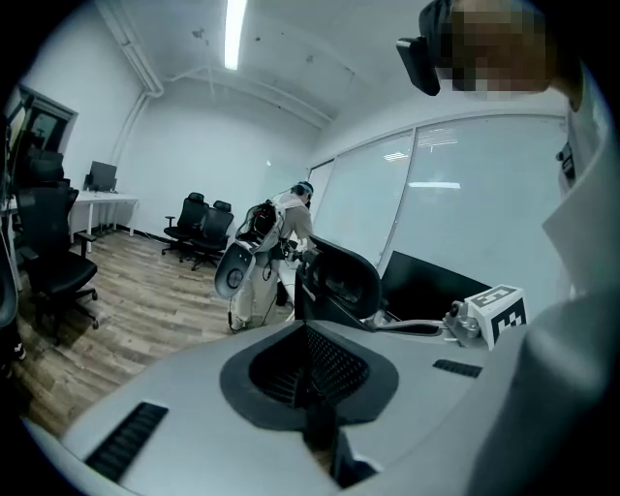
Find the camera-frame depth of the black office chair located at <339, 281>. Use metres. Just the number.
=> 0.40
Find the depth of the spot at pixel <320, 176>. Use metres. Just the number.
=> 2.52
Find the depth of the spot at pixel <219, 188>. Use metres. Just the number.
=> 2.53
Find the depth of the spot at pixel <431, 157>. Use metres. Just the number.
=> 0.88
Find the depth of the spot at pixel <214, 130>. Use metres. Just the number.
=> 2.15
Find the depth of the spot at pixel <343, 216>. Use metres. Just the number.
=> 1.72
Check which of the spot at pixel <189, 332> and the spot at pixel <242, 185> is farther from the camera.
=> spot at pixel <242, 185>
